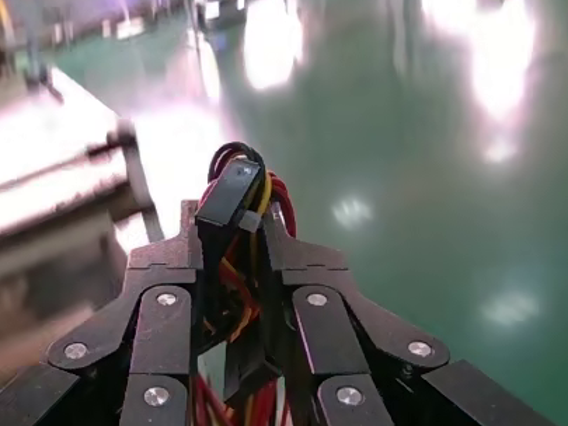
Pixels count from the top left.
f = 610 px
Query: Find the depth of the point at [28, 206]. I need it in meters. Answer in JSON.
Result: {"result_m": 0.876}
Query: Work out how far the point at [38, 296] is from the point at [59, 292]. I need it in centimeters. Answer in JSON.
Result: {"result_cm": 5.2}
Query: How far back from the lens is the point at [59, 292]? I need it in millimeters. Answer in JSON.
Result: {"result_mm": 1383}
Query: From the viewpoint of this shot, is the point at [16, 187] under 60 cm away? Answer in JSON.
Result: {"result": false}
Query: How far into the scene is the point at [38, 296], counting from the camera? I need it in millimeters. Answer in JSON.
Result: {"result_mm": 1377}
